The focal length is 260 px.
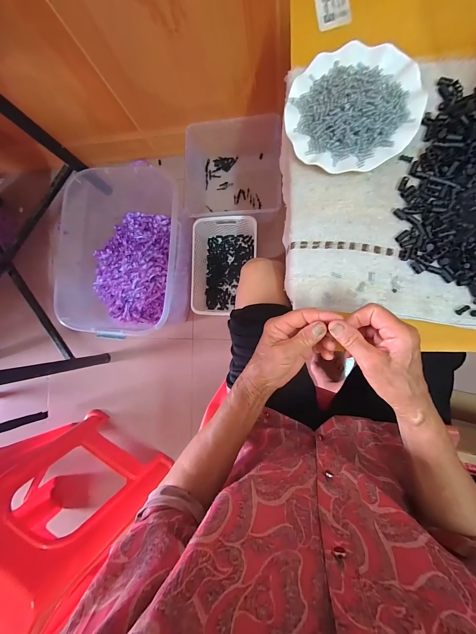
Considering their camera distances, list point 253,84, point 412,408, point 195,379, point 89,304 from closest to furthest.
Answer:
point 412,408 → point 253,84 → point 195,379 → point 89,304

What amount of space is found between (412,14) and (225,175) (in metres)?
0.633

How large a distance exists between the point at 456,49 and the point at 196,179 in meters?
0.732

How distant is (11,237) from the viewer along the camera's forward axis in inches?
38.88

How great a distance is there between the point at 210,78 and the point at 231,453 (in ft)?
2.832

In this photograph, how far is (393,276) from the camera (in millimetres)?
370

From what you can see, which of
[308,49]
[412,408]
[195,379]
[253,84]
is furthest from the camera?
[195,379]

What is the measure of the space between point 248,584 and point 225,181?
1010 mm

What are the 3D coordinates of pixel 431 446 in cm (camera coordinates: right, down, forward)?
(20.7, 13.9, 27.5)

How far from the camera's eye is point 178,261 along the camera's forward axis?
0.845 m

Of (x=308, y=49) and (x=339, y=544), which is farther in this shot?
(x=308, y=49)

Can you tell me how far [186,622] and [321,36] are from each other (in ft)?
2.344

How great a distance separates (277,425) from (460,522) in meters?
0.235

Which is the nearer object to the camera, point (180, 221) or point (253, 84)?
point (253, 84)

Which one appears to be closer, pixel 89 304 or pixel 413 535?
pixel 413 535

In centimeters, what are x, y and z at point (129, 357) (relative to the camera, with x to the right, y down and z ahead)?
(-41.6, 15.4, 98.7)

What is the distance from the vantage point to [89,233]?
105.5 cm

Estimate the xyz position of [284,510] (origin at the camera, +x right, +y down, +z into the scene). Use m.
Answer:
(0.049, 0.203, 0.270)

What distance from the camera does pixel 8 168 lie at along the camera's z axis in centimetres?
106.6

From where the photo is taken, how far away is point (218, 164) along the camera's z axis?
36.60 inches

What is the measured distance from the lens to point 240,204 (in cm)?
91.9

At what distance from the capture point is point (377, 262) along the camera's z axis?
37.5 centimetres

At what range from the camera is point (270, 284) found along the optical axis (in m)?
0.464
